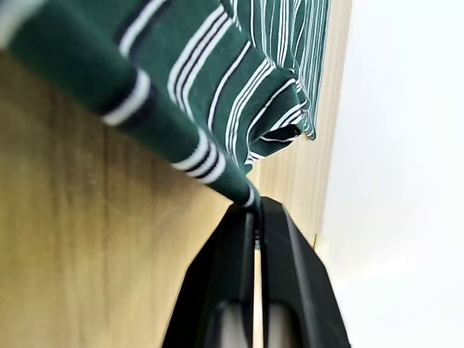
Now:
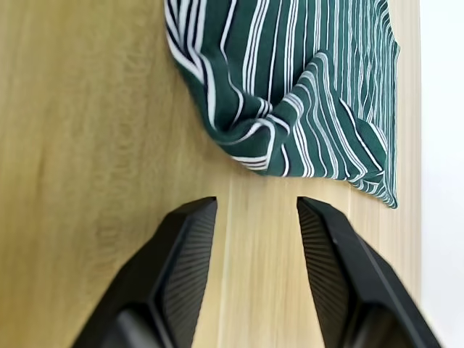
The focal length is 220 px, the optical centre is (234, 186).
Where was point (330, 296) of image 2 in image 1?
on the gripper
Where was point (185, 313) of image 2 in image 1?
on the gripper
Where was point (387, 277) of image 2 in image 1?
on the gripper
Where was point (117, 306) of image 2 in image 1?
on the gripper
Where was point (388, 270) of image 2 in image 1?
on the gripper
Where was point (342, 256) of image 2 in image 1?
on the gripper
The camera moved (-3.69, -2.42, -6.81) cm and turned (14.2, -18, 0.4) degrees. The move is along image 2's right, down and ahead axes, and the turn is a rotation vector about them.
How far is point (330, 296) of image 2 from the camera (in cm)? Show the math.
Match in image 1: it moves with the camera, so can't triangulate
Depth by eye ≈ 6.5 cm
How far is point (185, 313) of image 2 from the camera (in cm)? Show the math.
Match in image 1: it moves with the camera, so can't triangulate
Depth by eye ≈ 6.7 cm
